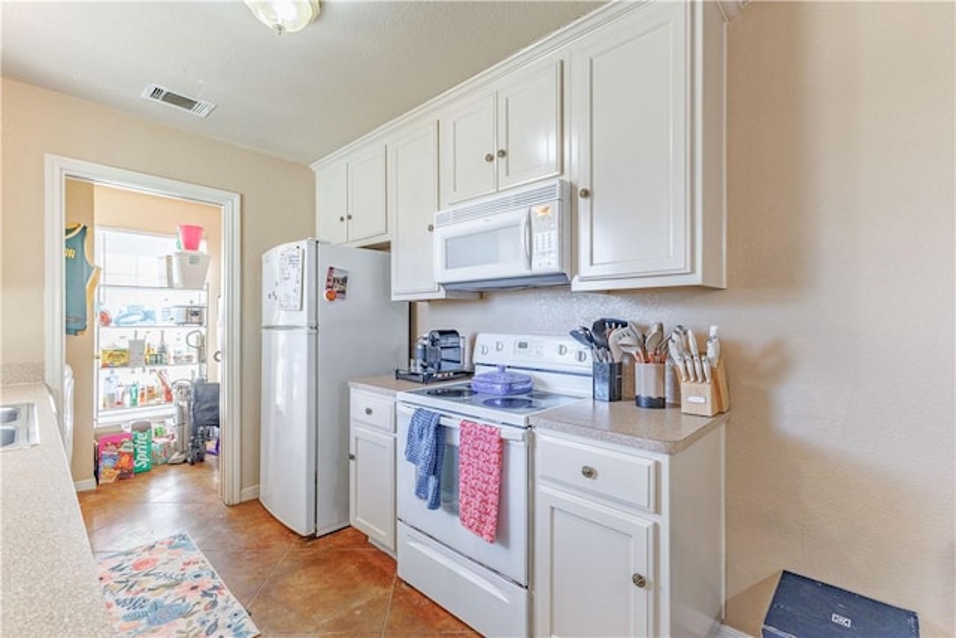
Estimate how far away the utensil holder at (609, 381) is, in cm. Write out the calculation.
Edges: (607, 361), (607, 401)
True size ~ 16.5 cm
Size in pixels = 401 - 361 = 40 px
Focal length ~ 440 px
Distance = focal length * true size / size in pixels = 440 * 16.5 / 40 = 181.5 cm
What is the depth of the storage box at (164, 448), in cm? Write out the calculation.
Edges: (155, 434), (155, 466)
True size ~ 28.0 cm
Size in pixels = 466 - 434 = 32 px
Distance = focal length * true size / size in pixels = 440 * 28.0 / 32 = 385.0 cm
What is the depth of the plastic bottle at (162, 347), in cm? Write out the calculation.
Edges: (163, 330), (159, 365)
True size ~ 35.1 cm
Size in pixels = sqrt((163 - 159)**2 + (365 - 330)**2) = 35 px
Distance = focal length * true size / size in pixels = 440 * 35.1 / 35 = 441.3 cm
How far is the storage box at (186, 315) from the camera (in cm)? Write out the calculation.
Edges: (171, 314), (205, 314)
True size ~ 35.0 cm
Size in pixels = 205 - 171 = 34 px
Distance = focal length * true size / size in pixels = 440 * 35.0 / 34 = 452.9 cm
